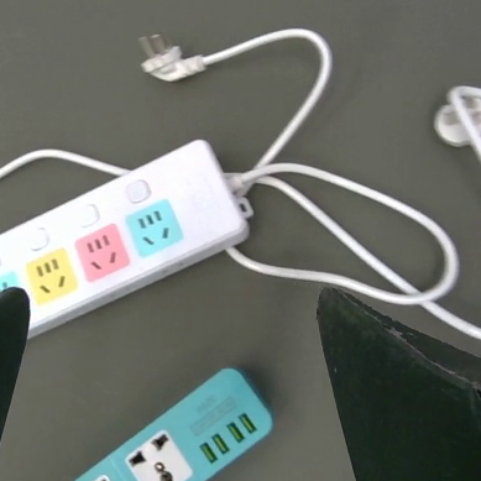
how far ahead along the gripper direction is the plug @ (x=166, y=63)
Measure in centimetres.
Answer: 27.9 cm
